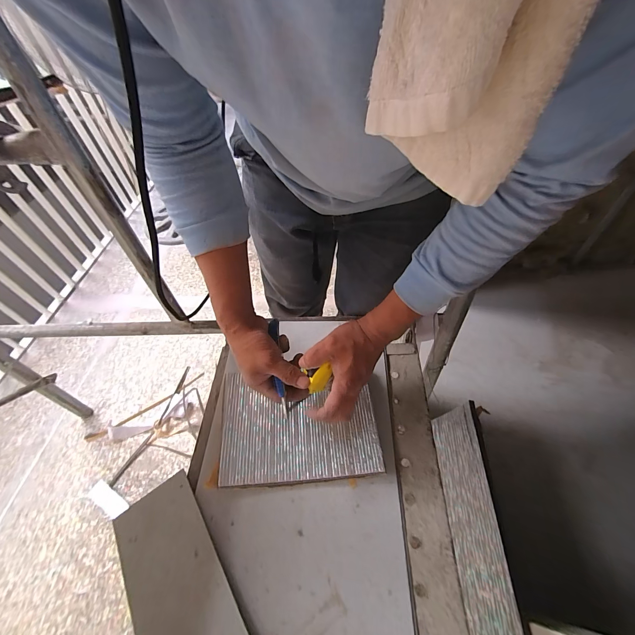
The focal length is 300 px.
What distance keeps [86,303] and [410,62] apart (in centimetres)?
173.7

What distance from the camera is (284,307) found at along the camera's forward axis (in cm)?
70.4

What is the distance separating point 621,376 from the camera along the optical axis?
101.6 cm

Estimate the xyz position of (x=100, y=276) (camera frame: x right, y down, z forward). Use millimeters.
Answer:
(-1139, -214, 1549)

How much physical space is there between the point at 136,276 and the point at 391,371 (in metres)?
1.395

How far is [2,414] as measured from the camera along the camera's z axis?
3.611 ft

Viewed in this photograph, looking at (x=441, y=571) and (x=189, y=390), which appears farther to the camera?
(x=189, y=390)

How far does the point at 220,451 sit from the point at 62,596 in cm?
79.1

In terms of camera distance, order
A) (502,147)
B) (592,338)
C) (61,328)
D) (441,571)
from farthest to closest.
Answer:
(592,338)
(61,328)
(441,571)
(502,147)

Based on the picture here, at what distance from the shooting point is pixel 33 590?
2.576 ft

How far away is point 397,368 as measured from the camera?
1.832 ft

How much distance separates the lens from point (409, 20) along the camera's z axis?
0.430 ft

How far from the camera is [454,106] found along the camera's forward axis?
13.1cm

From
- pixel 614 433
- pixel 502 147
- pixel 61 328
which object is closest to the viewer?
pixel 502 147

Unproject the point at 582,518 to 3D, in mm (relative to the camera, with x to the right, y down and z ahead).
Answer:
(675, 512, 751)

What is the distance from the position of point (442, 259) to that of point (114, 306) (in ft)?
4.914

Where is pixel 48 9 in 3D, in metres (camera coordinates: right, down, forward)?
(-0.174, -0.200, 0.191)

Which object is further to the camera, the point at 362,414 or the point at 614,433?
the point at 614,433

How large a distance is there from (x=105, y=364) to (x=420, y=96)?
4.716ft

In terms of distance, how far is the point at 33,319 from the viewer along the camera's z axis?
4.238 feet

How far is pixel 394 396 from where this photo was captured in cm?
53.3

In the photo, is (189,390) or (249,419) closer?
(249,419)

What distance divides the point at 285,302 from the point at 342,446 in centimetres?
34.0
